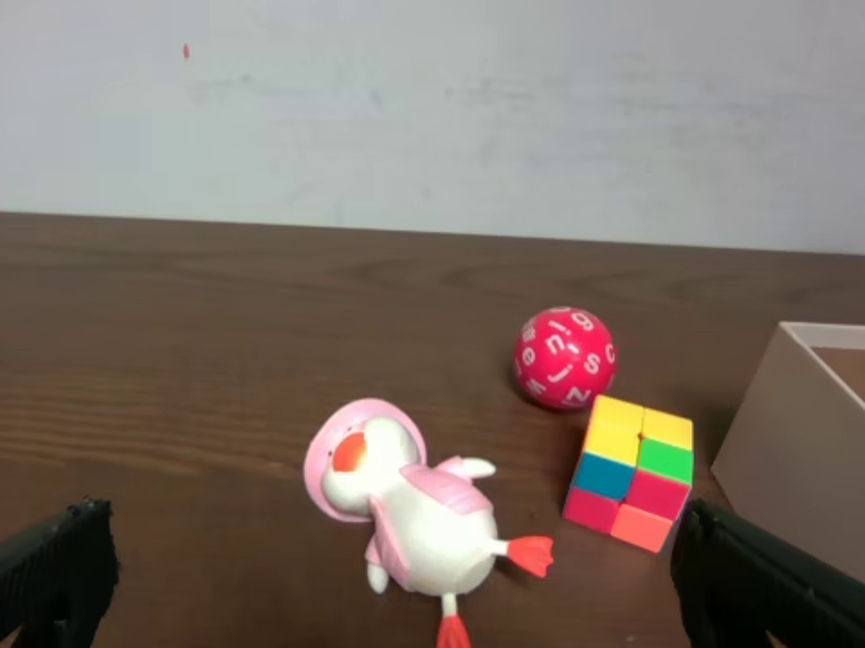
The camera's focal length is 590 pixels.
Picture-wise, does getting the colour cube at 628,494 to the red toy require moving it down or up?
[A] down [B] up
B
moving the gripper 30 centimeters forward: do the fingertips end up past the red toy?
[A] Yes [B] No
A
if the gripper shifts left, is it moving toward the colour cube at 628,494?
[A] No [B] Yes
A
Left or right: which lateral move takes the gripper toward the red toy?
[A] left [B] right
B
